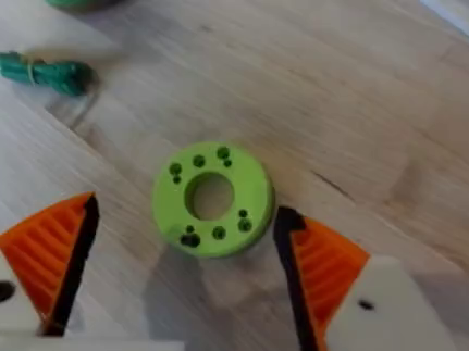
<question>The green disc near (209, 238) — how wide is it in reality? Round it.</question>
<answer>3 in</answer>
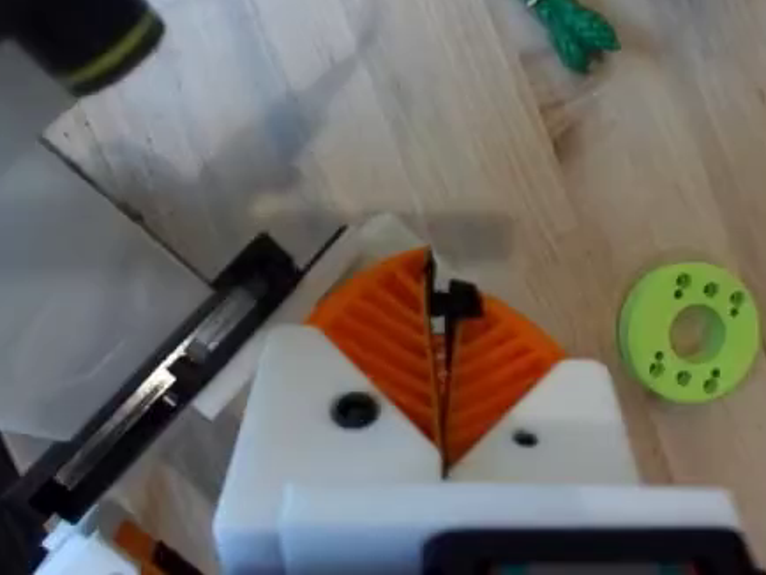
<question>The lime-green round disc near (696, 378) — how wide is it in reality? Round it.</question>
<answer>4 in</answer>
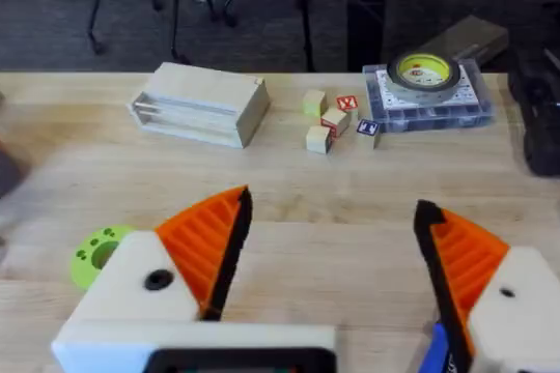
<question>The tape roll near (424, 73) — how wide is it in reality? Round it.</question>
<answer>4 in</answer>
